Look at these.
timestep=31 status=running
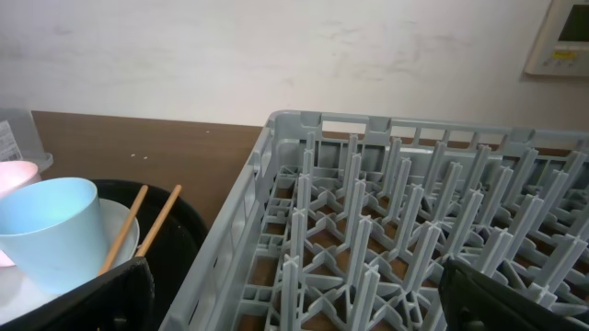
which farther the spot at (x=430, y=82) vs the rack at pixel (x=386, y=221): The spot at (x=430, y=82).
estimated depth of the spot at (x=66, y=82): 645 mm.
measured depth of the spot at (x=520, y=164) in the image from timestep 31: 371 mm.
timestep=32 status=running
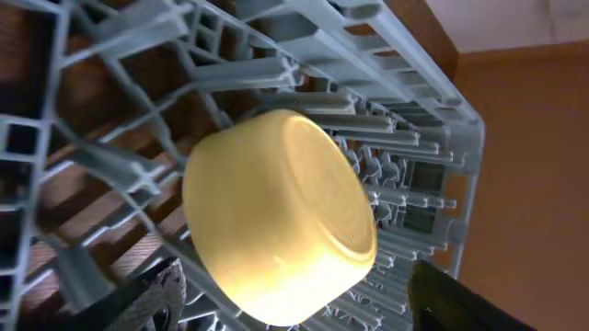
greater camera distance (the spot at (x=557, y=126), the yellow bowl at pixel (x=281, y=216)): The spot at (x=557, y=126).
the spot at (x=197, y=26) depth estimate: 181 mm.
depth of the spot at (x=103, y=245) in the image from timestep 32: 169 mm.
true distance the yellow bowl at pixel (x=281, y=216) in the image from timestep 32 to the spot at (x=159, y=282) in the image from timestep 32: 57 mm.
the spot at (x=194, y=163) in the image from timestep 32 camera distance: 143 mm.
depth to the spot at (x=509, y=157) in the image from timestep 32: 483 mm.
